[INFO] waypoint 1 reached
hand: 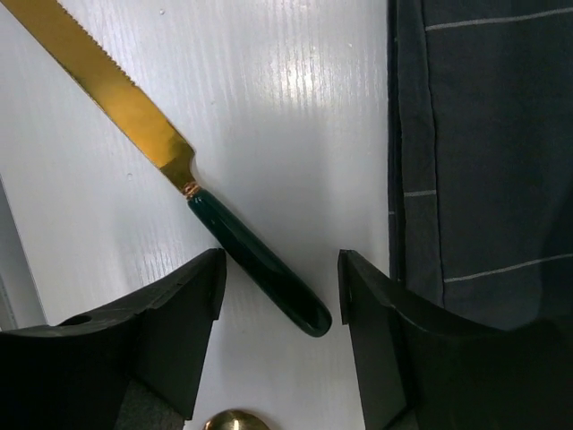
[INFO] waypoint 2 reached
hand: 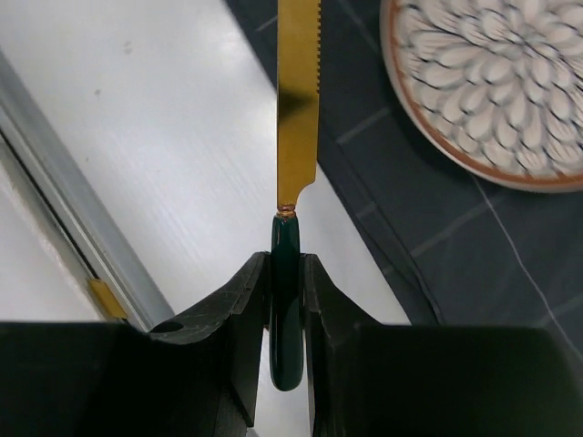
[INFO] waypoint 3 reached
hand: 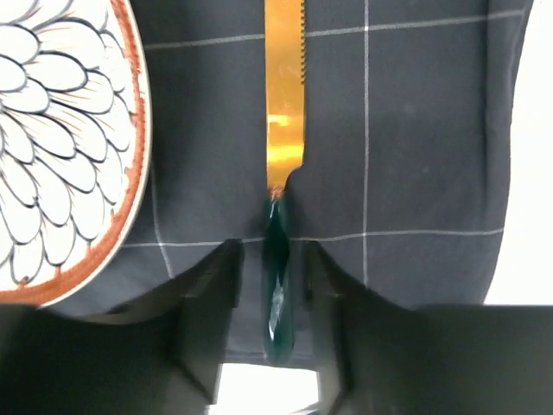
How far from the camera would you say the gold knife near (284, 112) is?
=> About 13.9 centimeters.
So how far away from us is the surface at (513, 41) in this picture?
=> Estimated at 12.4 centimeters.
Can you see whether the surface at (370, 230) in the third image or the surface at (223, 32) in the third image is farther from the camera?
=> Probably the surface at (370, 230) in the third image.
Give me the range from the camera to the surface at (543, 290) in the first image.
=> The surface at (543, 290) in the first image sits about 15.1 centimeters away.
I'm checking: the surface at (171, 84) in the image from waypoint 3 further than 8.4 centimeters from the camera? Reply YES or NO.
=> YES
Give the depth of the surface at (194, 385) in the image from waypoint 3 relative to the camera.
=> It's roughly 8.2 centimeters from the lens.
